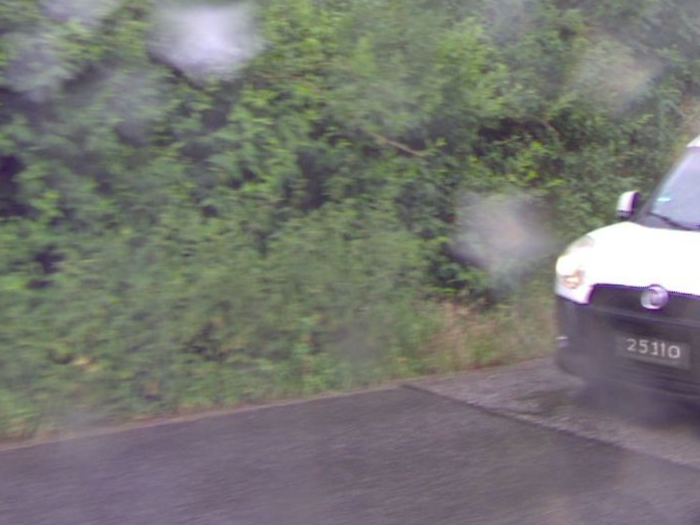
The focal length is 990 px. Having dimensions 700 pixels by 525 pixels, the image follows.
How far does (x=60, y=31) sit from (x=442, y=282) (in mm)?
3654

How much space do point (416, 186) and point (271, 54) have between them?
79.6 inches

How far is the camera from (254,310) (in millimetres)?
6413

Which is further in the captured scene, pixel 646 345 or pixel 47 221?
pixel 646 345

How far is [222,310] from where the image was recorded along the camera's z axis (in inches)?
244

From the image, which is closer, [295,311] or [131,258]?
[131,258]

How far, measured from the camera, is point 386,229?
668cm

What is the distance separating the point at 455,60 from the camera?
831 centimetres

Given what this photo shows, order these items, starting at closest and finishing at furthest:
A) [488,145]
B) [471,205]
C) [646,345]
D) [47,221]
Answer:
[47,221], [646,345], [471,205], [488,145]

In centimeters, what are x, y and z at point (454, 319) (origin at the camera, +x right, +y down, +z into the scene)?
(73, 39, 780)

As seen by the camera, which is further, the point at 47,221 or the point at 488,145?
the point at 488,145

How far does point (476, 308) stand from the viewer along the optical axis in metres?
8.04

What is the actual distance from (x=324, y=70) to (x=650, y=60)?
6.11 m

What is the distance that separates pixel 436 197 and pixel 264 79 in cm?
220

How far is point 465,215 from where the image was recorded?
8318 millimetres

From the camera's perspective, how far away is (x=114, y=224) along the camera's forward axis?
612cm

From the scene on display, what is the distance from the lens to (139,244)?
620cm

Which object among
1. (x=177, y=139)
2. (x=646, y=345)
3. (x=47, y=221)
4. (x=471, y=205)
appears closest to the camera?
(x=47, y=221)

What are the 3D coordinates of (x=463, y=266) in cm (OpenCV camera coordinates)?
(83, 1, 811)

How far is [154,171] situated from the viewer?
20.8 feet

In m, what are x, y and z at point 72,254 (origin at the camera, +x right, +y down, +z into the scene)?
(-1.69, -0.03, 5.94)

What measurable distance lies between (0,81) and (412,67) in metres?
3.84

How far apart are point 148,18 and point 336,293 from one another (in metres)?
2.29
